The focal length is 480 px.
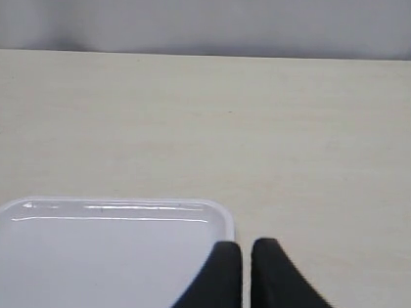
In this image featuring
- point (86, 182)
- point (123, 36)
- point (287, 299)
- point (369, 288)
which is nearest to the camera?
point (287, 299)

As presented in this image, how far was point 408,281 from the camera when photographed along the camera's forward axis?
35.4 cm

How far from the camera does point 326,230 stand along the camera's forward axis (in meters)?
0.40

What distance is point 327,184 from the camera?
1.481 feet

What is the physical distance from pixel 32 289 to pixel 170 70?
0.39m

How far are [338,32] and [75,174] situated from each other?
42.0cm

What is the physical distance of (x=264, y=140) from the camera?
51.9cm

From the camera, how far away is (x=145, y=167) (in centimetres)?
47.7

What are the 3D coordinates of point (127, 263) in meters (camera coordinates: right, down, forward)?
(-0.061, 0.086, 0.380)

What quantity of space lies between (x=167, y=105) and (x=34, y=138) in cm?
15.6

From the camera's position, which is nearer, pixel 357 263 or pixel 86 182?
pixel 357 263

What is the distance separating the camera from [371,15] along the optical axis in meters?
0.65

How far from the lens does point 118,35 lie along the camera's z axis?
0.72 meters

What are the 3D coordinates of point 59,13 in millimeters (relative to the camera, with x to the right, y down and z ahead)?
(-207, -201, 709)

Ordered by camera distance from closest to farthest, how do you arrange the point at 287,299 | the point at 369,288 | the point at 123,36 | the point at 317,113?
the point at 287,299
the point at 369,288
the point at 317,113
the point at 123,36

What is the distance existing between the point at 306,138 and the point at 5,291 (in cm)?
32.4

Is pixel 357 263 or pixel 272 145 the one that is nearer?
pixel 357 263

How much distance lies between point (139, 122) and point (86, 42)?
246 mm

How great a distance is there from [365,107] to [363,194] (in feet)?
0.58

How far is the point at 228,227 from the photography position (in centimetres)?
39.1

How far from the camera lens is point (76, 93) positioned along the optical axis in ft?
2.02

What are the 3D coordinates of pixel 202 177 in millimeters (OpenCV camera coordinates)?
(-2, 23, 462)
